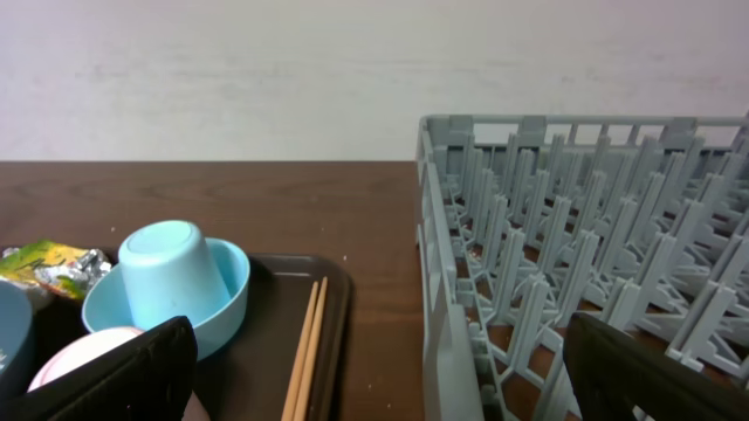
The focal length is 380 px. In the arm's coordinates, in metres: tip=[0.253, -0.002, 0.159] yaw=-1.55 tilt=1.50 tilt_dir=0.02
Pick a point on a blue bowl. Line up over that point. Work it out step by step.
Blue bowl: at (108, 315)
Going straight down, the gripper lands: below the image
Error right in the image ≈ -0.203 m
Error up in the image ≈ 0.141 m
Image right, in the arm's axes = (cos(yaw), sin(yaw)) = (cos(-1.55), sin(-1.55)) = (0.021, -1.000)
Image up, in the arm's axes = (-sin(yaw), cos(yaw)) = (1.000, 0.021)
Move = error right × image right + error up × image up = -0.203 × (0.021, -1.000) + 0.141 × (1.000, 0.021) = (0.137, 0.206) m
Target = tip + move = (0.253, -0.002) + (0.137, 0.206) = (0.390, 0.204) m
Distance to move = √(0.137² + 0.206²) = 0.247 m
Lined up before moving (within 0.02 m)? 0.247 ≥ 0.02, so no
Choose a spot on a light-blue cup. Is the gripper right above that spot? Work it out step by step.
Light-blue cup: at (176, 287)
Going straight down, the gripper lands: below the image
Error right in the image ≈ -0.141 m
Error up in the image ≈ 0.139 m
Image right, in the arm's axes = (cos(yaw), sin(yaw)) = (cos(-1.55), sin(-1.55)) = (0.021, -1.000)
Image up, in the arm's axes = (-sin(yaw), cos(yaw)) = (1.000, 0.021)
Move = error right × image right + error up × image up = -0.141 × (0.021, -1.000) + 0.139 × (1.000, 0.021) = (0.136, 0.144) m
Target = tip + move = (0.253, -0.002) + (0.136, 0.144) = (0.389, 0.142) m
Distance to move = √(0.136² + 0.144²) = 0.198 m
Lined up (within 0.02 m)? 0.198 ≥ 0.02, so no
